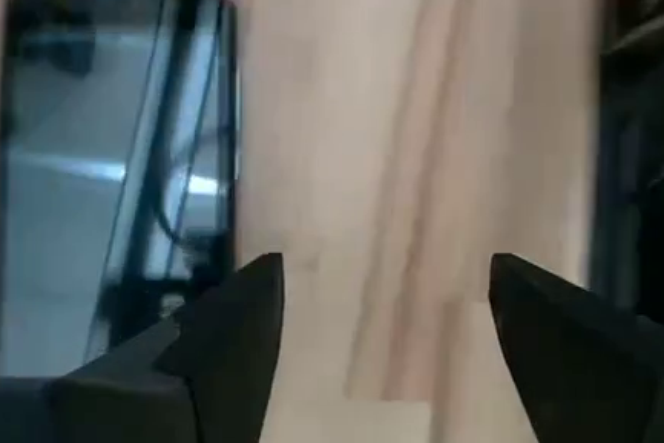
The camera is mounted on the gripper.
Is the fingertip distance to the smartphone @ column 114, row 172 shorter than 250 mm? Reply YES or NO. YES
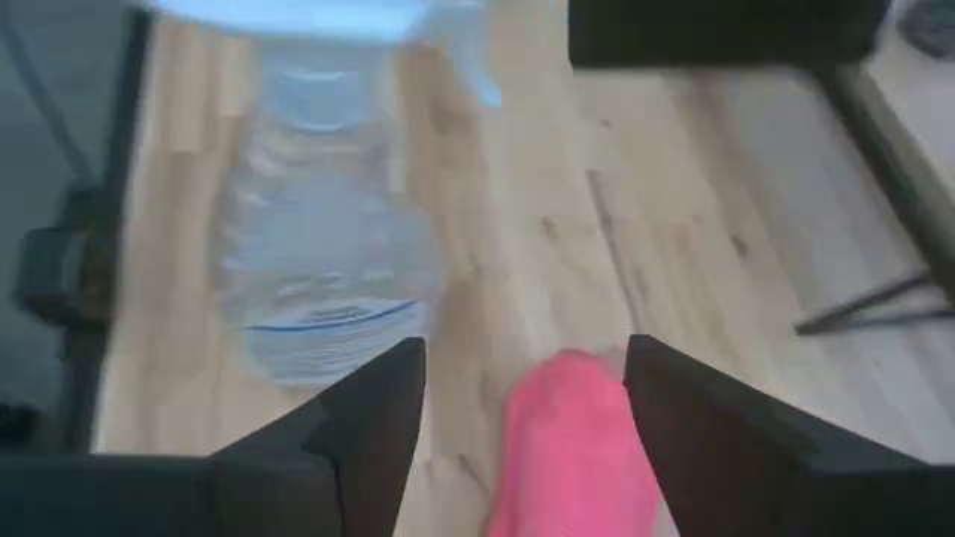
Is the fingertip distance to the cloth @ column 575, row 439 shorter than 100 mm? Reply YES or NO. NO
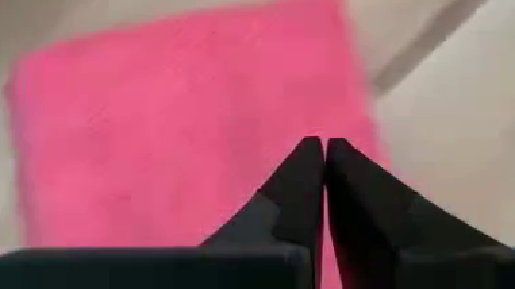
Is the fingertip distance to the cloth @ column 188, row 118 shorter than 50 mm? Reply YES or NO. NO
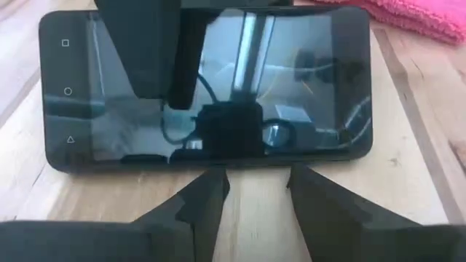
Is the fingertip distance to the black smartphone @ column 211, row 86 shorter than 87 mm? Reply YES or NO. YES
